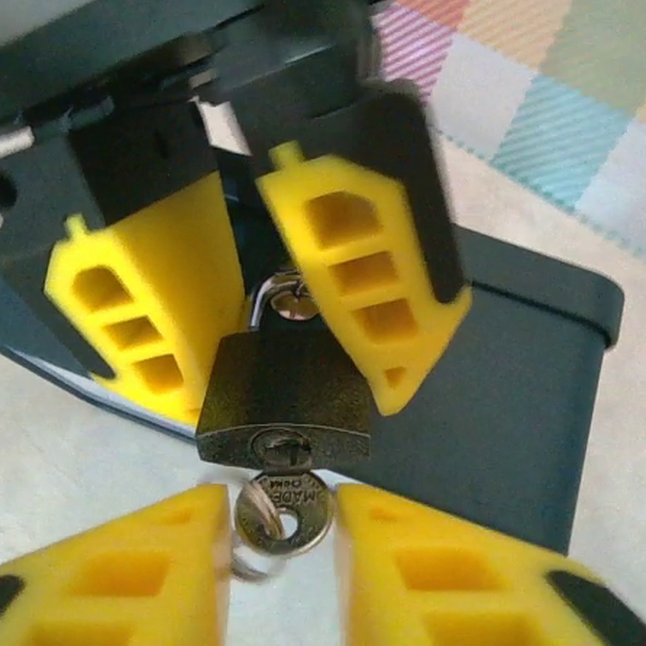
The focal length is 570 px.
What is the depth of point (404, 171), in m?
0.079
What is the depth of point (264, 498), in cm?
10.1
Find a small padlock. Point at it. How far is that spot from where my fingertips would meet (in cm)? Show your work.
Where the fingertips would meet: pixel (281, 514), depth ≈ 9.3 cm
Small padlock: pixel (287, 407), depth ≈ 9.9 cm
Ahead = object depth - fingertip depth = 9.9 - 9.3 = 0.6 cm
Right of the fingertips ≈ 0.1 cm
Down from the fingertips ≈ -1.6 cm
Distance = √(ahead² + right² + down²) = √(0.6² + 0.1² + (-1.6)²) = 1.7 cm
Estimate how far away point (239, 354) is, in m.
0.111
